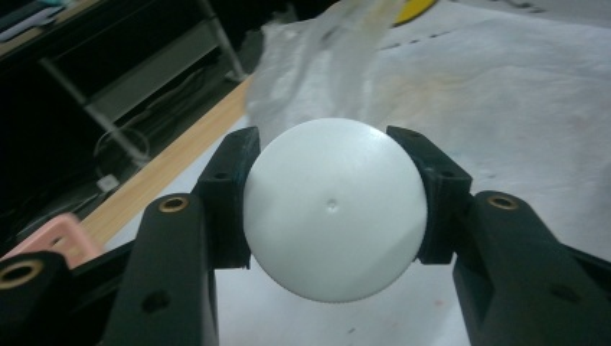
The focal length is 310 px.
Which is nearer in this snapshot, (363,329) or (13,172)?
(363,329)

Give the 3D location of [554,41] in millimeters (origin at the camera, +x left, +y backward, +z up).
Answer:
(-281, -352, 150)

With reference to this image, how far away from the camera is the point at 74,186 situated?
5.118 feet

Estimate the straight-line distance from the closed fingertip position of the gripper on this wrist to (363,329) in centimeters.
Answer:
16.2

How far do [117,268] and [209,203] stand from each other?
0.025 metres

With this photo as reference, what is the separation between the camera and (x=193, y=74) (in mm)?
1796

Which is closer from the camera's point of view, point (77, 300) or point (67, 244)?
point (77, 300)

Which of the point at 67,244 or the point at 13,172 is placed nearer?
the point at 67,244

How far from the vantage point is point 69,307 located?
2.43 inches

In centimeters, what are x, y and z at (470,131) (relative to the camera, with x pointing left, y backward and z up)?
(-16.0, -30.3, 4.1)

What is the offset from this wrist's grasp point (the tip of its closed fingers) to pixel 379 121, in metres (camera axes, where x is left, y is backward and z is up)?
(-0.077, -0.239, 0.053)

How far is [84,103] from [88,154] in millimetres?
276

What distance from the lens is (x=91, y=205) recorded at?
4.762 feet

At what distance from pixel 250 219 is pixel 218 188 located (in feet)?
0.039

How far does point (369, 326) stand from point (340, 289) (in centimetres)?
16.3

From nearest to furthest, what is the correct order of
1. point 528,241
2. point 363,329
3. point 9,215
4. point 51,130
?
point 528,241 < point 363,329 < point 51,130 < point 9,215

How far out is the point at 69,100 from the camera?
1306mm

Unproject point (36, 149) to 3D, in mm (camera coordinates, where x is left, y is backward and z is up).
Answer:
(1193, -1374, 108)

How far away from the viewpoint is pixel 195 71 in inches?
69.71

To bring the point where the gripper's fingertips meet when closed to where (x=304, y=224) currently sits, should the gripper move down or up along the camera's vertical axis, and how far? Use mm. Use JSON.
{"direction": "down", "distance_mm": 17}

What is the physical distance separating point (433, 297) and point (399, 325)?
30 millimetres

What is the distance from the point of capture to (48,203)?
1.550 m

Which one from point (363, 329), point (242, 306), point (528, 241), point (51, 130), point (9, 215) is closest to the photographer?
point (528, 241)

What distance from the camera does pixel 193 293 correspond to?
5.2 centimetres

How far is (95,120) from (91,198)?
376 mm

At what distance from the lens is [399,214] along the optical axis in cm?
7.8

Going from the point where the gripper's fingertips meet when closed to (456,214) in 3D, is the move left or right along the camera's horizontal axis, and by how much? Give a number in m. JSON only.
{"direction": "right", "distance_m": 0.033}
